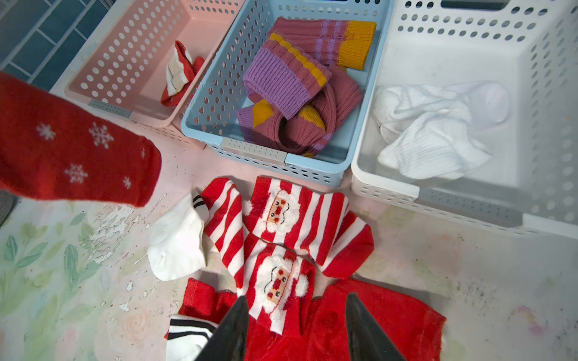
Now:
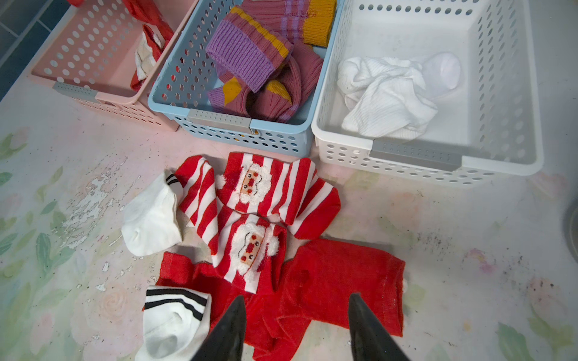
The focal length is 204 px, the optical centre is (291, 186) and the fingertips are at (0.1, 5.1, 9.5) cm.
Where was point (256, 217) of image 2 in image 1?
[283, 249]
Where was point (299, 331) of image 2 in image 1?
out of view
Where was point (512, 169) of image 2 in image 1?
out of view
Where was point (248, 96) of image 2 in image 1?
[281, 122]
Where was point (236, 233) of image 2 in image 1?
[261, 265]
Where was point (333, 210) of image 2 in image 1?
[366, 250]
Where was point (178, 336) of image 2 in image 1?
out of view
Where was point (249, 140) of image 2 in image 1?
[279, 168]
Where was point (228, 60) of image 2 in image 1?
[264, 88]
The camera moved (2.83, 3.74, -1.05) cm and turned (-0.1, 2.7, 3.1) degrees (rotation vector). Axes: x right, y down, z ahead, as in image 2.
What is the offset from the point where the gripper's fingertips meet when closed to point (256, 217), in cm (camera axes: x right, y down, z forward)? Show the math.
Match in image 1: (283, 249)
Lens distortion: small
Without the rotation = (283, 249) rotated by (0.1, -2.7, -3.1) degrees = (277, 249)
Parallax in y = 249 - 217 = 32 px
Pixels from centre = 249 - 186 = 63 px
Depth = (focal length * move down - pixels from centre * move ahead) / parallax = (204 * 3.74 - 63 * (-1.05)) / 32 = (762.96 - (-66.15)) / 32 = 829.11 / 32 = 25.9 cm
Right of the camera: about -4.4 cm
Down from the camera: about 3.6 cm
Offset = (right, down, depth) - fingertips = (-4.4, 3.6, 25.9) - (0.1, 5.1, 9.5) = (-4.5, -1.5, 16.4) cm
If I closed now, would that point be between the fingertips? no
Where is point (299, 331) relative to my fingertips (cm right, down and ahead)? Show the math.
Match in image 1: out of view, so can't triangulate
Estimated depth: about 22.8 cm
Right of the camera: about 0.8 cm
Down from the camera: about 15.1 cm
Offset = (right, down, depth) - fingertips = (0.8, 15.1, 22.8) - (0.1, 5.1, 9.5) = (0.7, 10.0, 13.3) cm
If I closed now, would that point be between the fingertips? no
